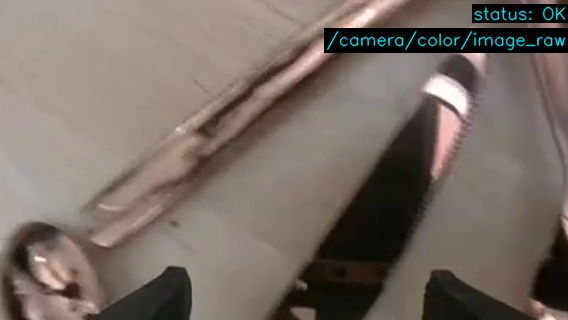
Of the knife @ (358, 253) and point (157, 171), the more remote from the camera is point (157, 171).
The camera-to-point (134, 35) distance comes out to 14 centimetres.
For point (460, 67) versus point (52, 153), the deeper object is point (52, 153).
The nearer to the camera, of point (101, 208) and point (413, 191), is point (413, 191).
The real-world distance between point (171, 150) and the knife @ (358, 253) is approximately 6 centimetres.
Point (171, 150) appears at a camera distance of 14 centimetres.
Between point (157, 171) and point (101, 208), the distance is 2 centimetres.
